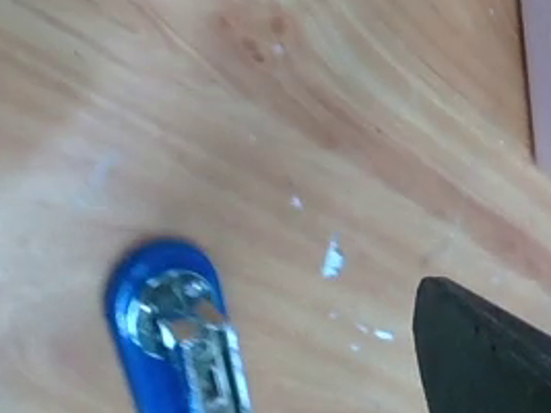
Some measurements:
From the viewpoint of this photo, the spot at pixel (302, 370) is 0.29 metres away.
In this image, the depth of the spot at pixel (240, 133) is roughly 0.25 metres.
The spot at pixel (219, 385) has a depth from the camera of 0.24 metres.
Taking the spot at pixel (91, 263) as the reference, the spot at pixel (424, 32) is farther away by 0.04 metres.
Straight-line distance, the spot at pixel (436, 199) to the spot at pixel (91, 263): 0.13 metres.
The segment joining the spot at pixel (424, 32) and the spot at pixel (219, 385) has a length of 0.13 metres.
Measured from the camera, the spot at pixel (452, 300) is 0.13 metres away.
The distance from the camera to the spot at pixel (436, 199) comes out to 0.30 metres.
